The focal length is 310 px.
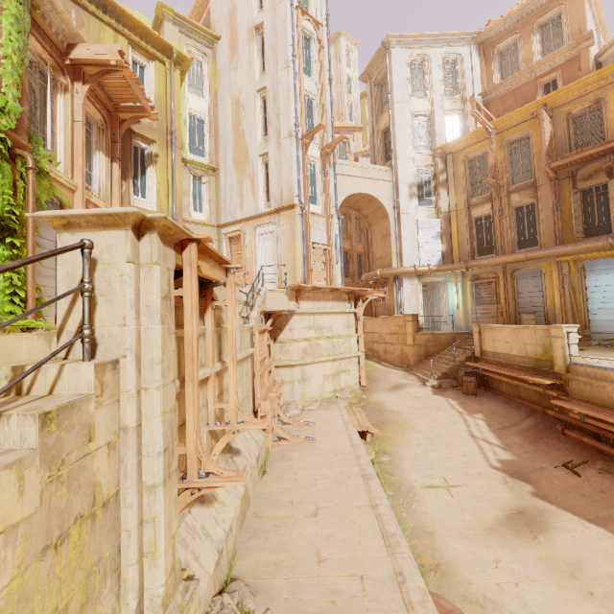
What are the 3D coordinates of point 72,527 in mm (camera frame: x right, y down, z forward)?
(-1567, 1471, 2051)

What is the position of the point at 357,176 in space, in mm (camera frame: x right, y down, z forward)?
(3284, -8538, 20016)

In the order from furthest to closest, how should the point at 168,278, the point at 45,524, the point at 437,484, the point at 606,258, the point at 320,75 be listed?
the point at 320,75 → the point at 606,258 → the point at 437,484 → the point at 168,278 → the point at 45,524

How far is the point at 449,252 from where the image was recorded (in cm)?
2047

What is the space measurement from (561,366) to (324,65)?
19.8 m

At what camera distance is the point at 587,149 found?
14.0m

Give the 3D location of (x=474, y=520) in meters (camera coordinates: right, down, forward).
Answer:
(3.81, 4.86, 6.98)

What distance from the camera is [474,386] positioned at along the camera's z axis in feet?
43.1

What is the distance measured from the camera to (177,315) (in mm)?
4176

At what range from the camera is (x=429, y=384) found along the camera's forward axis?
14.5m

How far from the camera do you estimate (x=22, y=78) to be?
746 cm

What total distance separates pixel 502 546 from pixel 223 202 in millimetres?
19438

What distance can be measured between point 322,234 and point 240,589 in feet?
51.8

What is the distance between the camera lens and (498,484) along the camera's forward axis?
318 inches

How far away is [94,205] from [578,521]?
1609 cm

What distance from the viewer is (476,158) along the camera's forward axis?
1970cm

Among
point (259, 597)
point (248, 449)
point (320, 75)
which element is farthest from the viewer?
point (320, 75)

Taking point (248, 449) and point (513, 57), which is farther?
point (513, 57)

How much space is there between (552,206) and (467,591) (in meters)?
17.9

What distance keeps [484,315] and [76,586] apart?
21.1m

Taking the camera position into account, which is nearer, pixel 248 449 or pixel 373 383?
pixel 248 449

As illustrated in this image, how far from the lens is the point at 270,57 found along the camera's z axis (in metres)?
17.5

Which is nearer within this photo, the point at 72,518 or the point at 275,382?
the point at 72,518
